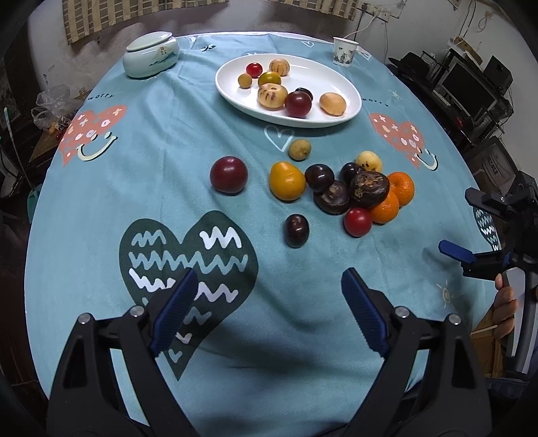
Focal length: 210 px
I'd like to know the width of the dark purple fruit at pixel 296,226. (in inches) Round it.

Just about 1 inch.

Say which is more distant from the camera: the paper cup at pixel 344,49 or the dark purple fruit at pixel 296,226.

The paper cup is further.

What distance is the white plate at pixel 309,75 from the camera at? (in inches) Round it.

It's roughly 14 inches from the lens.

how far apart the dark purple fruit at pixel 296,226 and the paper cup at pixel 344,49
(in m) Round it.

roughly 0.52 metres

